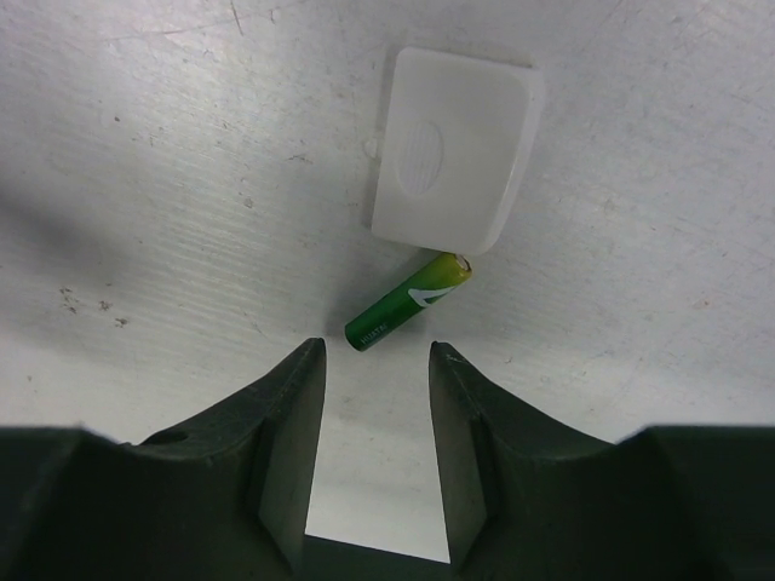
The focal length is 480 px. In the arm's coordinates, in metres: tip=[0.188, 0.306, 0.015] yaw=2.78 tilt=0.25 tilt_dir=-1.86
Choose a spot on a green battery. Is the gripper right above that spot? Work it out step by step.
Green battery: pixel (448, 271)
Spot straight below the gripper: (375, 346)
Error right in the image ≈ 0.020 m
Error up in the image ≈ 0.028 m
Image right, in the arm's axes = (cos(yaw), sin(yaw)) = (cos(2.78), sin(2.78)) = (-0.935, 0.354)
Image up, in the arm's axes = (-sin(yaw), cos(yaw)) = (-0.354, -0.935)
Move = error right · image right + error up · image up = 0.020 · (-0.935, 0.354) + 0.028 · (-0.354, -0.935) = (-0.029, -0.019) m
New position = tip + move = (0.188, 0.306) + (-0.029, -0.019) = (0.159, 0.287) m
Distance to move = √((-0.029)² + (-0.019)²) = 0.035 m
Lined up (within 0.02 m)? 0.035 ≥ 0.02, so no
